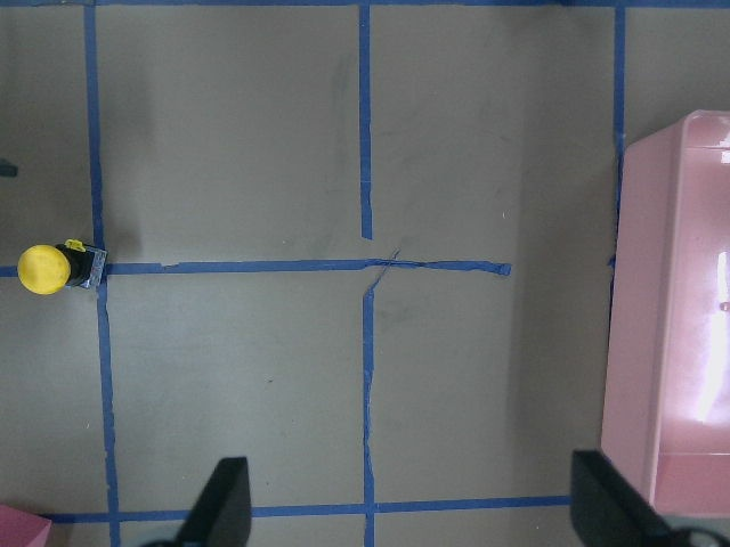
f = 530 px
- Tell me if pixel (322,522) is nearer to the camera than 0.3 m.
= No
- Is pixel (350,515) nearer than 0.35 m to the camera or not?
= No
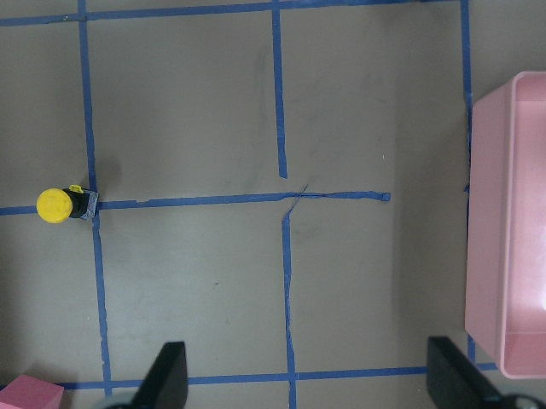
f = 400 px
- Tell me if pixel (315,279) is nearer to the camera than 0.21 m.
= No
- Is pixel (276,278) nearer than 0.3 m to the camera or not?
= No
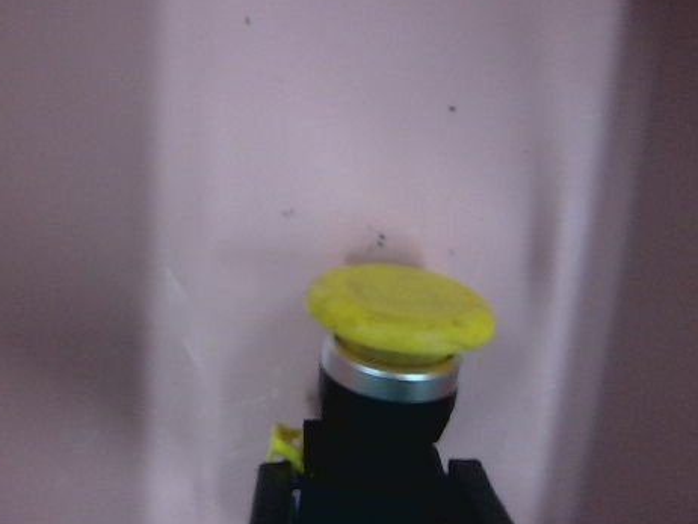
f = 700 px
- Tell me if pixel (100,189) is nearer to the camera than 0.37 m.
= Yes
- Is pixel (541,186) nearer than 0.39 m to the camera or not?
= Yes
